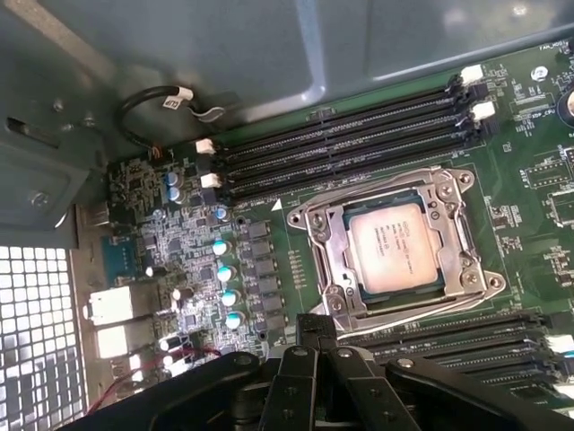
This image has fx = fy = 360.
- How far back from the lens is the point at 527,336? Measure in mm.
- The depth is 170 millimetres.
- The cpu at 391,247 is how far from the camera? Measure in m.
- Approximately 0.183 metres.
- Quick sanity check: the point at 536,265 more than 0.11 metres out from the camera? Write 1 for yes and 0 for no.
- 1
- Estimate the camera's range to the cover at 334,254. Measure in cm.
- The depth is 19.0 centimetres.
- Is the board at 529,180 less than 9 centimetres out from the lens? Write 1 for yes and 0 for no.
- 0
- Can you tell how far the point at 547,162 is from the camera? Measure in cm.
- Looks like 18.3 centimetres.
